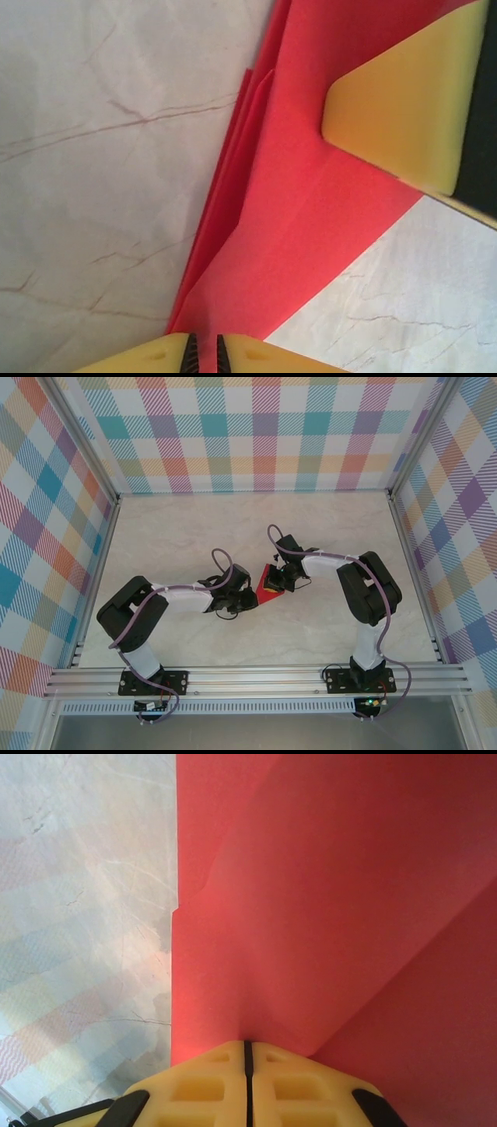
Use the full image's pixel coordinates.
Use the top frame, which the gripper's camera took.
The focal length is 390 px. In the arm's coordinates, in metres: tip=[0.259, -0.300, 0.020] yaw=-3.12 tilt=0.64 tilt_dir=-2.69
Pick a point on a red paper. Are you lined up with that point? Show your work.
Red paper: pixel (316, 193)
Where the gripper would land, going straight down: (197, 347)
Error right in the picture ≈ 0.038 m
Error up in the picture ≈ 0.034 m
Picture right, in the arm's axes = (cos(yaw), sin(yaw)) = (cos(-3.12), sin(-3.12)) = (-1.000, -0.022)
Picture up, in the arm's axes = (-sin(yaw), cos(yaw)) = (0.022, -1.000)
Move = error right × picture right + error up × picture up = 0.038 × (-1.000, -0.022) + 0.034 × (0.022, -1.000) = (-0.037, -0.035) m
New position = tip + move = (0.259, -0.300) + (-0.037, -0.035) = (0.222, -0.335) m
Length of the move = √((-0.037)² + (-0.035)²) = 0.051 m
Lined up (within 0.02 m)? 0.051 ≥ 0.02, so no
